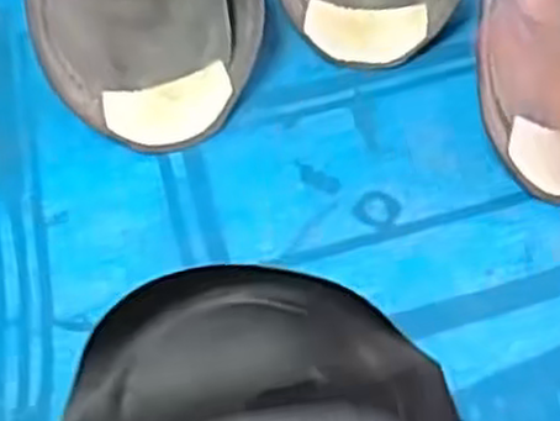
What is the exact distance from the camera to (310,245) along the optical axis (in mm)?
436

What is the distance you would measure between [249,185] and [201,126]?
0.04m

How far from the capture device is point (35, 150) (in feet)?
1.60

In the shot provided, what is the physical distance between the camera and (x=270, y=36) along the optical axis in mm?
516

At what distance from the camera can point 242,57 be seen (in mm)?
488

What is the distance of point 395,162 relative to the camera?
466 mm

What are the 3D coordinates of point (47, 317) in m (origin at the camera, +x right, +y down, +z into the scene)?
(-0.104, 0.048, 0.427)

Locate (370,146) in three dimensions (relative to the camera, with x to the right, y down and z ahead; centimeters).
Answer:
(4.5, -3.2, 47.4)

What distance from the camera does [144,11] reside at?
529 millimetres

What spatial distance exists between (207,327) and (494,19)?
20.8 cm

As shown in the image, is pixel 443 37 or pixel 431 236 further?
pixel 443 37

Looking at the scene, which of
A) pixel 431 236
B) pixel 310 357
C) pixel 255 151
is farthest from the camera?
pixel 255 151

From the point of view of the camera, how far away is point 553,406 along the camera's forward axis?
1.231 ft

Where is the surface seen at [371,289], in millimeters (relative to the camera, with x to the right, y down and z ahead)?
(40, 35, 415)

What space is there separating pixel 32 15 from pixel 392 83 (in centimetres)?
18.4

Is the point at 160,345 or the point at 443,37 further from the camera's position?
the point at 443,37

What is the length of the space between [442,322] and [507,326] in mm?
28

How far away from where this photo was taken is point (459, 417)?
0.37 m

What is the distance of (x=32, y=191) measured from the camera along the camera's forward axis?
18.56 inches

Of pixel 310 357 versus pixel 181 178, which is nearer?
pixel 310 357

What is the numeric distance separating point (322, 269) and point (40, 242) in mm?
135

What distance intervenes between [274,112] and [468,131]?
0.10 metres

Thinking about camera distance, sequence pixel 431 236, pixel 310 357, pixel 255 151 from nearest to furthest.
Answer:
pixel 310 357
pixel 431 236
pixel 255 151
